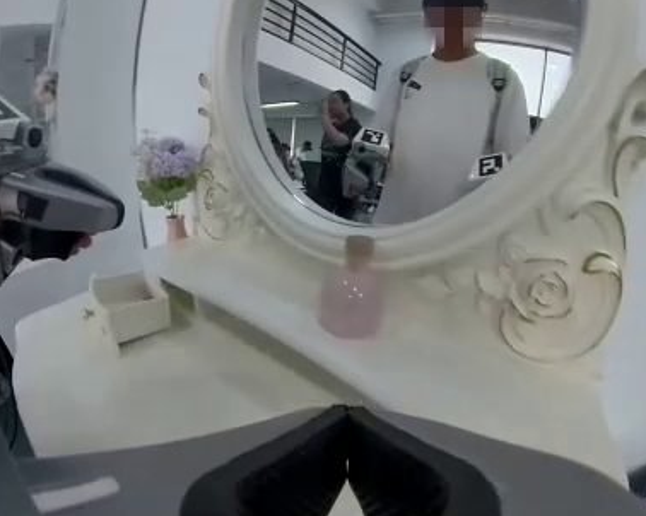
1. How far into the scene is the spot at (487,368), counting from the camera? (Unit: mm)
I'd estimate 227 mm.
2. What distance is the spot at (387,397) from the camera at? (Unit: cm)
Close to 20.3 cm.
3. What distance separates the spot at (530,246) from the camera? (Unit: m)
It's 0.200 m away.
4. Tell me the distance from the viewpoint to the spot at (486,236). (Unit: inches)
About 8.5 in.
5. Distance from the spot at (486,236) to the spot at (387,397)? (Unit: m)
My estimate is 0.176 m.
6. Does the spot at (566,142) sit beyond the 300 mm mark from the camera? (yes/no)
no
